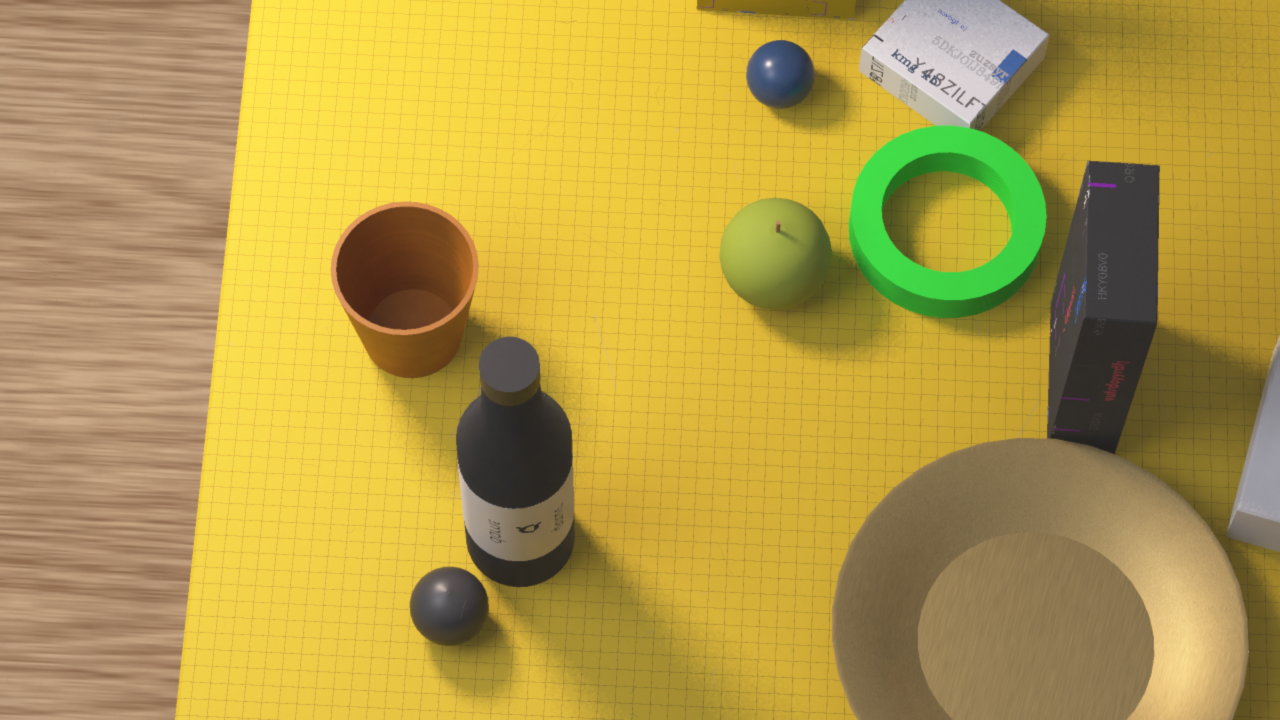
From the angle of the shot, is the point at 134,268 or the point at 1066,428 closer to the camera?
the point at 1066,428

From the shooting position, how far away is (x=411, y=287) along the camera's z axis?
6.691 ft

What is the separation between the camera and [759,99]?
2.08 meters

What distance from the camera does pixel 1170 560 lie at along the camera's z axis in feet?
6.45

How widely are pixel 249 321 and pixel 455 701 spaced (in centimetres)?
25.6

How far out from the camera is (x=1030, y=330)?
2038 millimetres

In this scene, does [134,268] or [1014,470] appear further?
[134,268]

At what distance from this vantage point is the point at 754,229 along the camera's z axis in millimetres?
2000

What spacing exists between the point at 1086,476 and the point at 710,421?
0.21 meters

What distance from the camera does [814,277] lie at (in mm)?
2005

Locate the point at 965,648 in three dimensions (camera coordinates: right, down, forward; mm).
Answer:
(176, 156, 1955)

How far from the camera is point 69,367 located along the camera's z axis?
2.80 meters

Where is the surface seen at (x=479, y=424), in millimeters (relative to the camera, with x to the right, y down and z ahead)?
(-81, 33, 1825)

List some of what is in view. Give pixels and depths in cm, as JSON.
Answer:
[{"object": "box", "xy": [954, 58], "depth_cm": 207.6}]

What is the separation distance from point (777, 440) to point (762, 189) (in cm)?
15.7

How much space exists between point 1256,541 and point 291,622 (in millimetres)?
530

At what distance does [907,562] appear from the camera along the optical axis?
196.8cm
